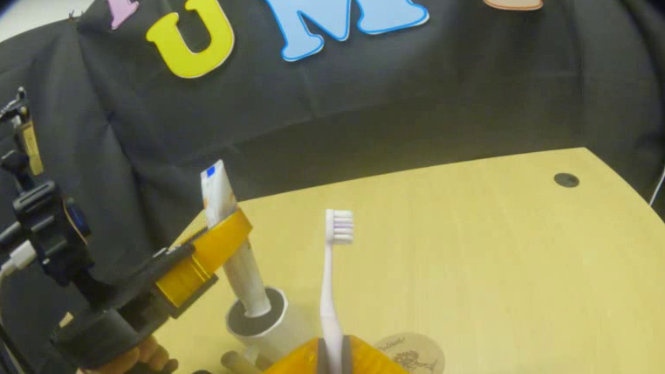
| pixel column 192, row 314 z distance from camera | 39.2 cm |
| far object pixel column 435, row 199 vs pixel column 541, row 223 | pixel column 435, row 199 |
| range offset pixel column 104, row 152 behind pixel column 494, row 334 | 61.4 cm |
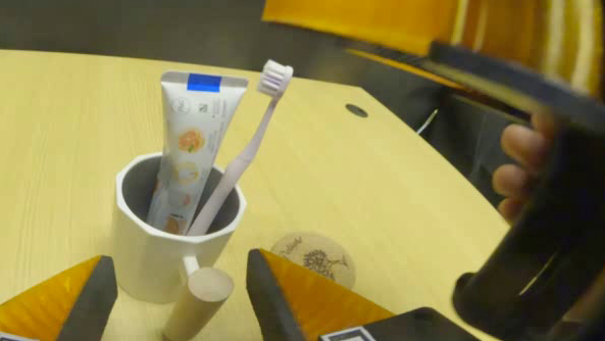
| pixel column 0, row 46 z distance from camera | 39.1 cm |
| far object pixel column 336, row 136 vs pixel column 131, row 119 | pixel column 336, row 136 |
| range offset pixel column 236, row 17 behind pixel column 354, row 237 | 18.2 cm |
